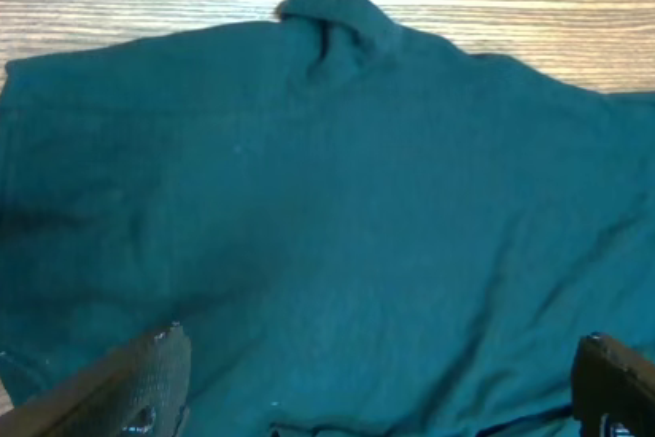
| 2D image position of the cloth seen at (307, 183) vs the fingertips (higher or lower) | Higher. |
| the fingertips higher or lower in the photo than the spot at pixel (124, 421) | Higher. |
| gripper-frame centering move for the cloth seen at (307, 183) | 4cm to the left, then 5cm down. |
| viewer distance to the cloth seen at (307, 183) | 27cm. |
